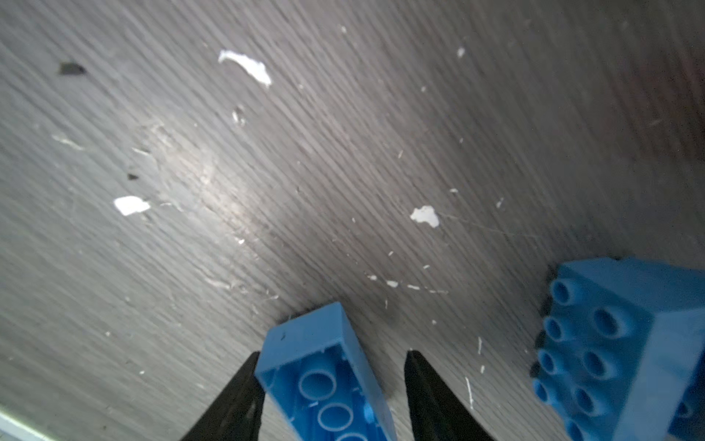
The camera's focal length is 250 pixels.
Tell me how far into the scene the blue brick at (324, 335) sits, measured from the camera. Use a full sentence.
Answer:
From the lens, the blue brick at (324, 335) is about 3.2 inches away.
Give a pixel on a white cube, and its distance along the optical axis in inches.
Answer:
This image doesn't seem to have a white cube in it.
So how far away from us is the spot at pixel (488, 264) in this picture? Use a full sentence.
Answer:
The camera sees the spot at pixel (488, 264) at a depth of 3.8 inches.
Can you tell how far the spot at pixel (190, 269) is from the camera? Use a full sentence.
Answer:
The camera is separated from the spot at pixel (190, 269) by 3.7 inches.
